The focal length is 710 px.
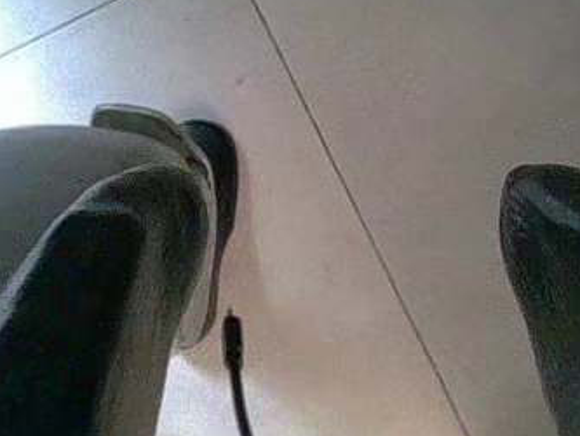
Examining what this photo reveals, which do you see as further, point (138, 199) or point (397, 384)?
point (397, 384)

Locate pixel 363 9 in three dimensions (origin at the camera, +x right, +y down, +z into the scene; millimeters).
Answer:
(63, -180, 592)

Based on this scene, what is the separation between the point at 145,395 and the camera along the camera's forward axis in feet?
0.271

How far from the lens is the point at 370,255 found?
63.6 centimetres

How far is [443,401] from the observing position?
0.663 meters

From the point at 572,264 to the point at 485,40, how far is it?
0.561 m

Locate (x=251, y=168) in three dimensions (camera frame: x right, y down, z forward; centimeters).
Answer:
(-3.3, -4.4, 62.2)

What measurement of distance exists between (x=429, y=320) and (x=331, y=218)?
0.421 feet

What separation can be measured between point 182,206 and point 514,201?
4.4cm

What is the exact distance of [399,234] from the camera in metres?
0.632

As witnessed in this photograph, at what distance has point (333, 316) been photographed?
64.8cm

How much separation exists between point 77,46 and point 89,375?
1.915 feet

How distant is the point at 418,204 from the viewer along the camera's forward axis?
0.626 meters

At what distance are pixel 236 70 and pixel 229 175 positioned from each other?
0.299 ft

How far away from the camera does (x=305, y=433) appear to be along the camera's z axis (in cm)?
67.0

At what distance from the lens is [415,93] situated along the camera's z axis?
1.989 feet

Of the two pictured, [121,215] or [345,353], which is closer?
[121,215]

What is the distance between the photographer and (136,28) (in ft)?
1.959

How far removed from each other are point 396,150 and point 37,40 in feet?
1.063

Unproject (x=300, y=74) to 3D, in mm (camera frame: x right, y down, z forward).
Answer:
(9, -125, 604)
